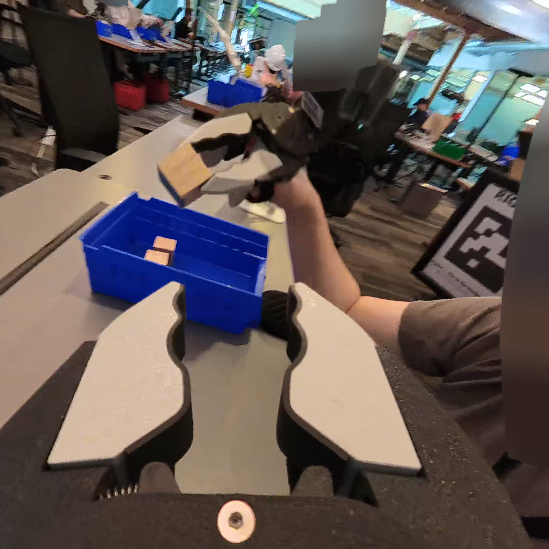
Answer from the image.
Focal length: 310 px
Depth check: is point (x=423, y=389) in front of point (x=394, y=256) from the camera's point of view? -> yes
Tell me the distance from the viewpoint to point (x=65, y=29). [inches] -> It's roughly 46.7 in from the lens.
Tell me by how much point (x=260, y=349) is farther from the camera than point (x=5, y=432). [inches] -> 18.0 in more distance.
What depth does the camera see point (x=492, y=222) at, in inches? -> Roughly 31.6 in.
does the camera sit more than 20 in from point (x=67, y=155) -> yes
